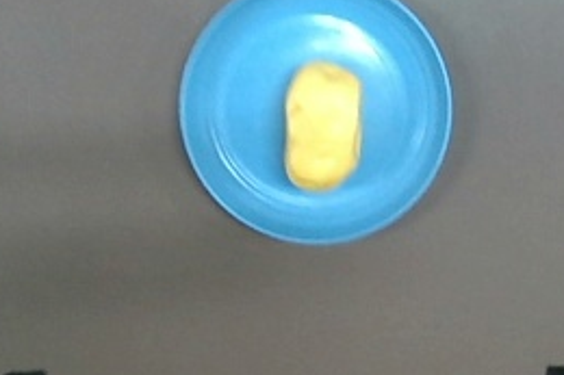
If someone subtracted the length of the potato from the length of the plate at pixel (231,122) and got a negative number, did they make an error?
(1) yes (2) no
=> (1)
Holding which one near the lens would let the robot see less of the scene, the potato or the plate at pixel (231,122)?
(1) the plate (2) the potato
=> (1)
